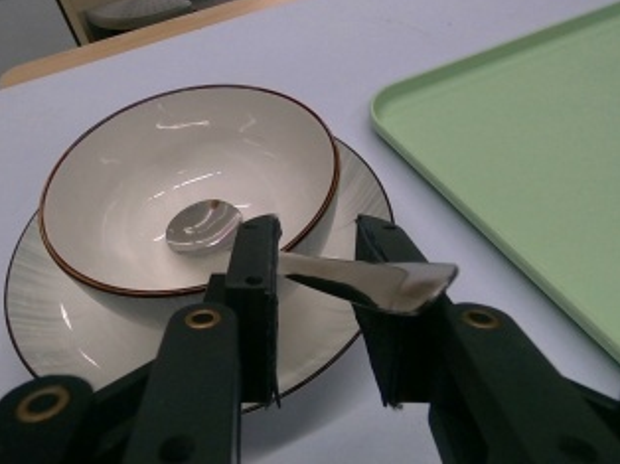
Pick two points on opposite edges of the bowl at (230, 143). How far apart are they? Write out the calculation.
Actual size ≈ 11.4 cm
Opposite edges: (42, 239), (332, 141)
Apparent size = sqrt((332 - 42)^2 + (239 - 141)^2) = 306 px
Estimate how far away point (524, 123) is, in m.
0.27
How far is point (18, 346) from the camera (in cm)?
17.1
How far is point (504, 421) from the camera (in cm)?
5.1
